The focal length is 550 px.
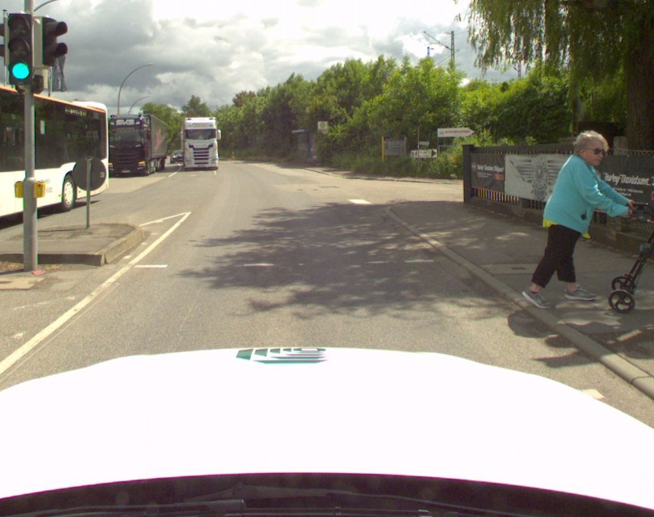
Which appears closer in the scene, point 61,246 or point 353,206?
point 61,246

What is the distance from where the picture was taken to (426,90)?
30.9m

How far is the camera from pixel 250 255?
307 inches

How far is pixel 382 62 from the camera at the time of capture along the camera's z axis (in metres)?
36.1

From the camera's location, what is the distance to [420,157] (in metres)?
30.5

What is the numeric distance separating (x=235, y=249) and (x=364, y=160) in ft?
86.3

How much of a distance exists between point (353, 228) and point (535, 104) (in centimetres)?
2533

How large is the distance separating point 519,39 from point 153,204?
11393 mm

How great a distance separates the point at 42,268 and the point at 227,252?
2.49 meters

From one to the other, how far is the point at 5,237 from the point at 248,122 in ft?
214

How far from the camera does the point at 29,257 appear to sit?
665 cm

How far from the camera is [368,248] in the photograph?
8.24 meters

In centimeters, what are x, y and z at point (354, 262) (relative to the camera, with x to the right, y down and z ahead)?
(34, 2, 728)

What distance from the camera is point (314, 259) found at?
754 cm

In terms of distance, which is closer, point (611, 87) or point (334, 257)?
point (334, 257)

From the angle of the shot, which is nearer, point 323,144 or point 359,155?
point 359,155

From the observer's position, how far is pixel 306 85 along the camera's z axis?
50.9 meters

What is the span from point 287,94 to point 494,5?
4481 centimetres

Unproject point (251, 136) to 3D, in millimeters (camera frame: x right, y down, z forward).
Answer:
(-10053, -15978, 71861)

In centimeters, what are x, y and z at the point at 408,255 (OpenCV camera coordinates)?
(108, -7, 772)

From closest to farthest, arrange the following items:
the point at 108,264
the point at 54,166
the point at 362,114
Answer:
the point at 108,264
the point at 54,166
the point at 362,114

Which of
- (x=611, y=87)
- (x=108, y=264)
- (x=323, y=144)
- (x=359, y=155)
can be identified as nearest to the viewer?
(x=108, y=264)

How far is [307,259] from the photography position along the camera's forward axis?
24.9 ft
